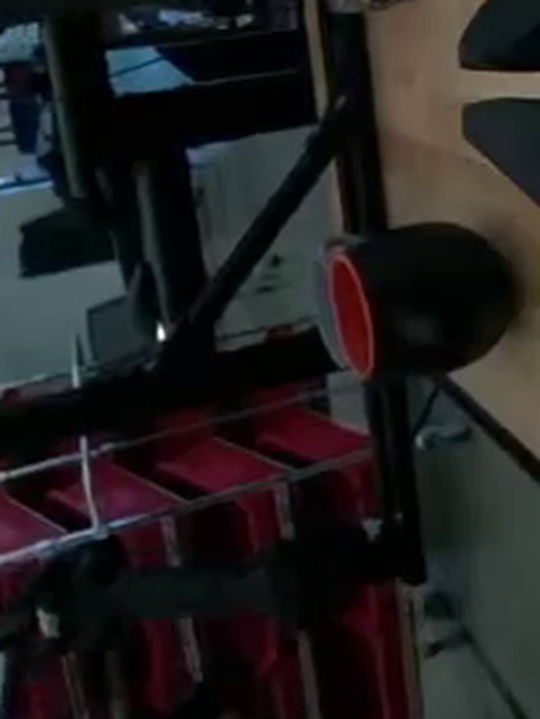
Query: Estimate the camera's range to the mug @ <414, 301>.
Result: Approximately 55 cm
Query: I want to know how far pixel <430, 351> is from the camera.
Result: Approximately 57 cm
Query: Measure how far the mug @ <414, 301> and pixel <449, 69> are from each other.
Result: Approximately 17 cm
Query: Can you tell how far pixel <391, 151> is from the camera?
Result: Approximately 74 cm
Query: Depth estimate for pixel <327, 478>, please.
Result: Approximately 337 cm
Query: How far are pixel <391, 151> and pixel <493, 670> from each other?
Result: Approximately 264 cm
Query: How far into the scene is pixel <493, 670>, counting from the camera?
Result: Approximately 302 cm
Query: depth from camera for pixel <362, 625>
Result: Approximately 312 cm
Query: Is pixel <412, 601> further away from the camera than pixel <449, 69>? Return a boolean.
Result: True
